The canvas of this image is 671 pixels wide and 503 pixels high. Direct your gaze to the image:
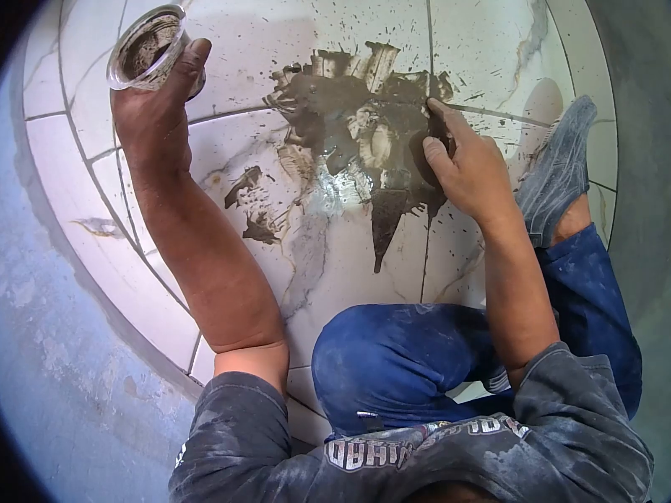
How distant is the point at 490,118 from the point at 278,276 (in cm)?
36.6

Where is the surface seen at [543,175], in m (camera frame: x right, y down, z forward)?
(0.285, -0.107, 0.260)

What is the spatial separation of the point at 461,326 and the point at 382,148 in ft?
1.002

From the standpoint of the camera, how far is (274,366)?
0.872 ft

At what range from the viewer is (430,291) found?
397 millimetres

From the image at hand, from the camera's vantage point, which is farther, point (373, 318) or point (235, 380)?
point (373, 318)

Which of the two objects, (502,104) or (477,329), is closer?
(502,104)

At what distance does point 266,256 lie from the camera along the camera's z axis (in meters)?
0.320

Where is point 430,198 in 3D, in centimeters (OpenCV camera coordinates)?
(12.5, -7.0, 32.3)

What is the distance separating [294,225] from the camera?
307 mm

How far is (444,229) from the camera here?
0.347 meters

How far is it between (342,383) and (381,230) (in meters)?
0.194

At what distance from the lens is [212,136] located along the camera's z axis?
243 millimetres

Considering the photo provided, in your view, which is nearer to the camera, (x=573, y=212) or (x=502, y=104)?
(x=573, y=212)

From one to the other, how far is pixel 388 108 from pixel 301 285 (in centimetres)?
25.0

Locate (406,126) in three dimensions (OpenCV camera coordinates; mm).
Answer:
(81, -148, 273)

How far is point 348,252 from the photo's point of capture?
1.108 feet

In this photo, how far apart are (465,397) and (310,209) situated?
761 mm

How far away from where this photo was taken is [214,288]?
0.225 m

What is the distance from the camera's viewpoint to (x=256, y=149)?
26.0cm

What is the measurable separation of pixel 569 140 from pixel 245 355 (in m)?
0.492

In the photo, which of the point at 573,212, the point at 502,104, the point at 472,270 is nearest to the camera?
the point at 573,212

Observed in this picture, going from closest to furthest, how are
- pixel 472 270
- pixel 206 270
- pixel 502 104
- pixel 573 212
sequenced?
pixel 206 270, pixel 573 212, pixel 502 104, pixel 472 270
